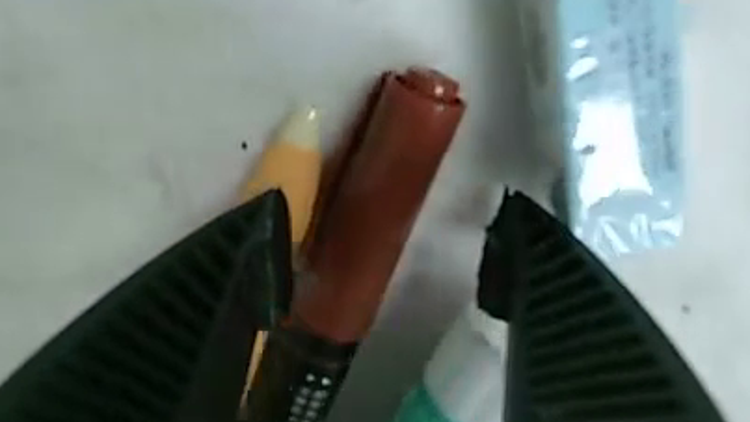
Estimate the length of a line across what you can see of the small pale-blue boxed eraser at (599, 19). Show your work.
True size ≈ 2.3 cm
Opposite edges: (521, 23), (676, 17)
Apparent size = √((676 - 521)² + (23 - 17)²) = 155 px
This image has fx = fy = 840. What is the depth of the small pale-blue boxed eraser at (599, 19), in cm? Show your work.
Distance from the camera = focal length × true size / apparent size = 840 × 2.3 / 155 = 12.5 cm
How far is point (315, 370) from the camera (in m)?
0.145
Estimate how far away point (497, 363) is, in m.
0.135
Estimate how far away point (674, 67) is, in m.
0.132
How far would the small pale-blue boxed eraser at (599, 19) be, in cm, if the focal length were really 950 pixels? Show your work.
Distance from the camera = focal length × true size / apparent size = 950 × 2.3 / 155 = 14.1 cm
